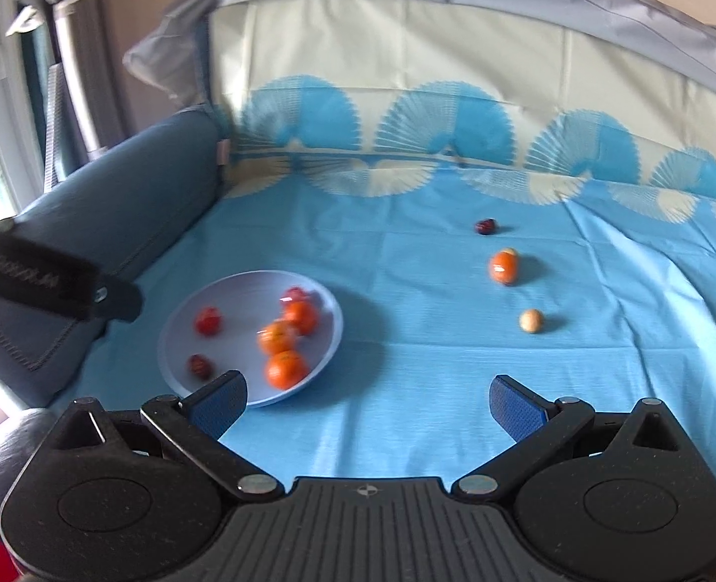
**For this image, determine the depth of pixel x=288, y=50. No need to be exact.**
624mm

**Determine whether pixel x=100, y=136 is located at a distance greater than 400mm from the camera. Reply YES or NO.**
YES

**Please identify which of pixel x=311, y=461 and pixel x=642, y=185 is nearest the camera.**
Pixel x=311, y=461

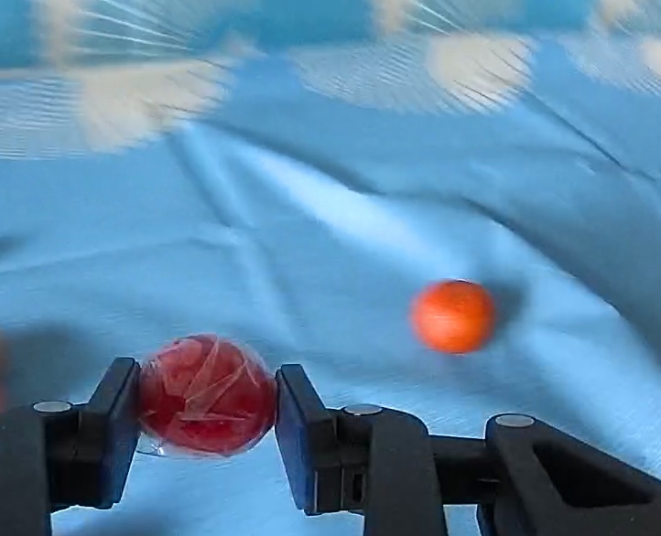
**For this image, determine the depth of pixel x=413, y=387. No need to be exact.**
302mm

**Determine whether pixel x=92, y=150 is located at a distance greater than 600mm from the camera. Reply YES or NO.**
NO

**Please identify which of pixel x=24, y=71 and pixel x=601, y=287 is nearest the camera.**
Pixel x=601, y=287

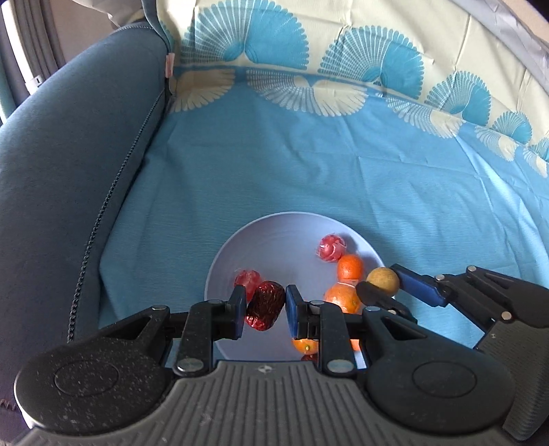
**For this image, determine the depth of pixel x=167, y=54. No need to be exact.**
400mm

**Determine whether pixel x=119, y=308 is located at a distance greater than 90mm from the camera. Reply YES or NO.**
YES

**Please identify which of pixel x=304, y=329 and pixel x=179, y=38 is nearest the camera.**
Pixel x=304, y=329

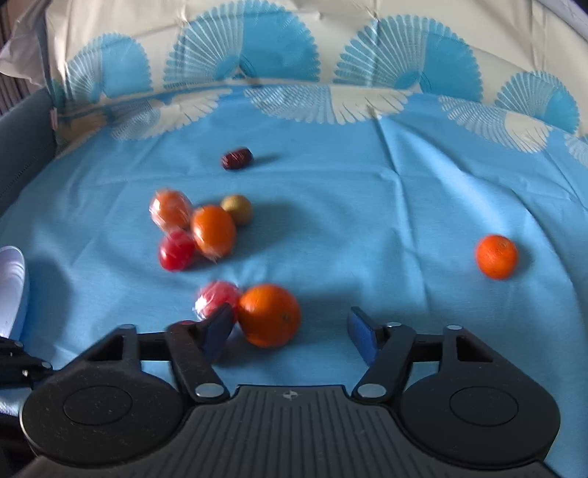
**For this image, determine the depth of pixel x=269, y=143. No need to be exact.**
312mm

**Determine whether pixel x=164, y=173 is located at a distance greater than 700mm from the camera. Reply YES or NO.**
NO

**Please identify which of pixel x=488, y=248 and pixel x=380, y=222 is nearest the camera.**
Pixel x=488, y=248

